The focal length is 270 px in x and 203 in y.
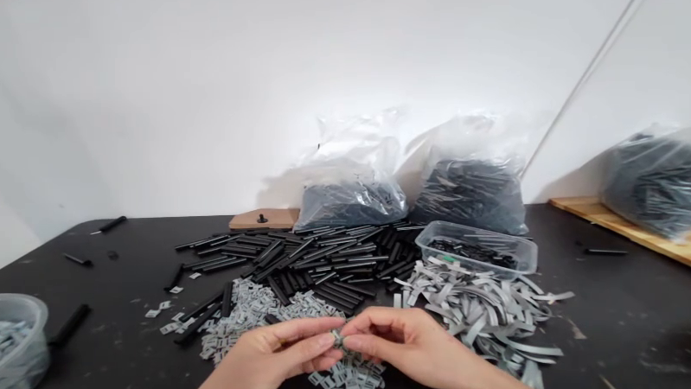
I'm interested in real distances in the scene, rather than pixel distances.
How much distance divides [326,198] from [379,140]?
0.176m

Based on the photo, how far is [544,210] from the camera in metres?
0.730

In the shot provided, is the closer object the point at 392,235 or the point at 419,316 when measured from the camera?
the point at 419,316

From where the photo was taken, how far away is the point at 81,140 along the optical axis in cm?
66.4

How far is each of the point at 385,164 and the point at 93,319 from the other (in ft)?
1.735

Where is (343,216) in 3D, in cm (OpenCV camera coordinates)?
(-0.4, 6.0, 54.0)

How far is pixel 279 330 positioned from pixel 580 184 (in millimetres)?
866

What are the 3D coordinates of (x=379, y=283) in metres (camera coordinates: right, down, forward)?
(0.053, 0.183, 0.405)

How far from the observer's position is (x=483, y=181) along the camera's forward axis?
469 millimetres

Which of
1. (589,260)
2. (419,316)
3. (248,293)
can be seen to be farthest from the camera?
(589,260)

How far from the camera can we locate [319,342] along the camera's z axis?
236 millimetres

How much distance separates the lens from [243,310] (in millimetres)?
338

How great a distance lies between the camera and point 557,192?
2.451ft

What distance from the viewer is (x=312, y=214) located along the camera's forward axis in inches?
21.64

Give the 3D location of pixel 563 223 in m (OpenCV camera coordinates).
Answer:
(0.525, 0.096, 0.639)

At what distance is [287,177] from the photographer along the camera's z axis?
63.2 cm

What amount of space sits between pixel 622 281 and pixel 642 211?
26.5 centimetres

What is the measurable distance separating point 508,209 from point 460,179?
0.128m

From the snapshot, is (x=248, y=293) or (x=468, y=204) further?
(x=468, y=204)

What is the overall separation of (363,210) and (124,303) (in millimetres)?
414

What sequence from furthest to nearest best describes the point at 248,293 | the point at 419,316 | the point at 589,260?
the point at 589,260 > the point at 248,293 > the point at 419,316

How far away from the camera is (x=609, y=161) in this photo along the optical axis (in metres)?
0.670

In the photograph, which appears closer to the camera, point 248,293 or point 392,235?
point 248,293
